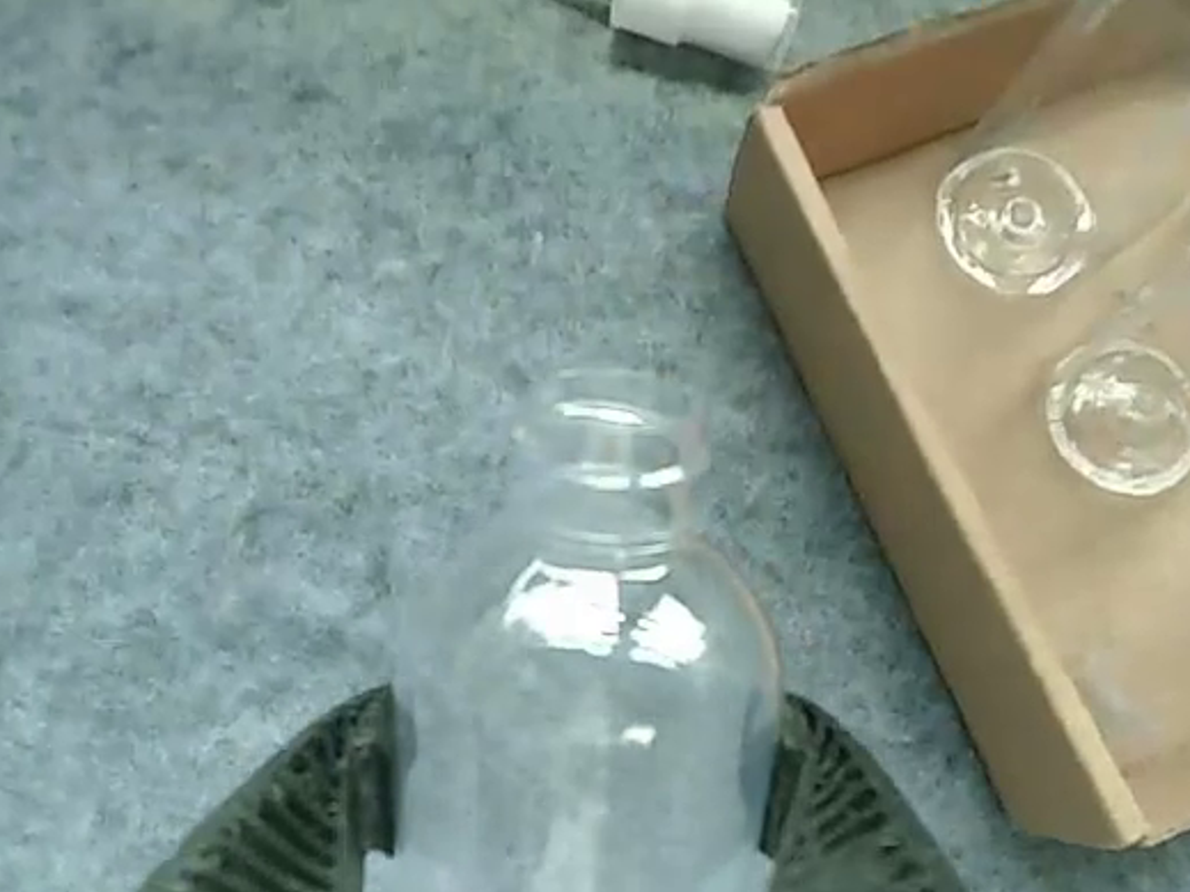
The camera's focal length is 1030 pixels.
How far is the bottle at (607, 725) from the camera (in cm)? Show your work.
True size: about 4.3 cm
Endpoints: (402, 725), (776, 725)
Apparent size = 776 - 402 = 374 px
Depth = focal length * true size / apparent size = 1030 * 4.3 / 374 = 11.8 cm
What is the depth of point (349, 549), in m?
0.222
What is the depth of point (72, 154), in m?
0.238
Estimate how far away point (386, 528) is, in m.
0.223
